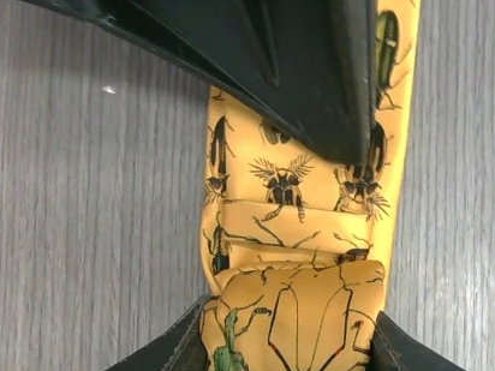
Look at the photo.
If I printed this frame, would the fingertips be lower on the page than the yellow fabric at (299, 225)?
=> yes
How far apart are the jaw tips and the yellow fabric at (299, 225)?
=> roughly 34 mm
